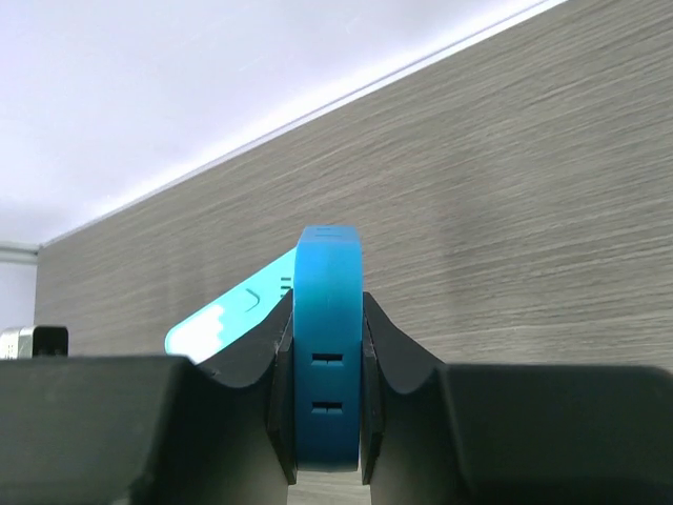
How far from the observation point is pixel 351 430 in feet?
0.311

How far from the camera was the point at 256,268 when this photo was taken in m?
0.381

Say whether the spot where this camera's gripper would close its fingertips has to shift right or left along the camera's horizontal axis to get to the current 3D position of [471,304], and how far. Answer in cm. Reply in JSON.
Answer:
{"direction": "right", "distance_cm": 9.0}

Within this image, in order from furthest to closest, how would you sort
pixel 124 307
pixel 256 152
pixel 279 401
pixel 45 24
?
1. pixel 124 307
2. pixel 256 152
3. pixel 45 24
4. pixel 279 401

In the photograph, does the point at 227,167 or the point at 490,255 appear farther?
the point at 227,167

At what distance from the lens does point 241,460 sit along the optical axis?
61 mm

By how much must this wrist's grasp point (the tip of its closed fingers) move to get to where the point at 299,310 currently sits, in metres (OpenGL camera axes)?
(-0.006, 0.005, 0.055)

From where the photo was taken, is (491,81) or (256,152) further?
(256,152)

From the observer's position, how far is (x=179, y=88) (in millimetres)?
322

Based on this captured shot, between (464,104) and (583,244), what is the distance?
0.123 m

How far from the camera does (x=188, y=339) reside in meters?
0.294

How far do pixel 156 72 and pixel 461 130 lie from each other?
225 millimetres

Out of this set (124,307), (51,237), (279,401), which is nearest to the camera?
(279,401)

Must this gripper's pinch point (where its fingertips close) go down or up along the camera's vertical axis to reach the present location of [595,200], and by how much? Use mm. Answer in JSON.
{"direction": "up", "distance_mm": 48}

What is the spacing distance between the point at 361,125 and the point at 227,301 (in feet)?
0.571

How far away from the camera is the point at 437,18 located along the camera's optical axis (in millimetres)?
279

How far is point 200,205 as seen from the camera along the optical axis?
43.9cm

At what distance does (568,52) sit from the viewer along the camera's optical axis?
254mm

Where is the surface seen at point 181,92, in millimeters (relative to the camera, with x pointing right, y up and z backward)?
(-125, 128, -327)

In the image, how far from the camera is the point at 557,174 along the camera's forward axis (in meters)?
0.249

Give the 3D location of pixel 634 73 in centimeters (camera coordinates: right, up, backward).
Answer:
(17.0, 10.2, -23.3)

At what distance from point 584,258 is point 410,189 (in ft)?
0.399

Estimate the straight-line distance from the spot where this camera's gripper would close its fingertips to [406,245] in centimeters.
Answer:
16.0

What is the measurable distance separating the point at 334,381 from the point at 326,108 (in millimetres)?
305

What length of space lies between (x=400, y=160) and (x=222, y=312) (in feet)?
0.569

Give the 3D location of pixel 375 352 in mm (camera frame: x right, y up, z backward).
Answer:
(8, -22, -91)
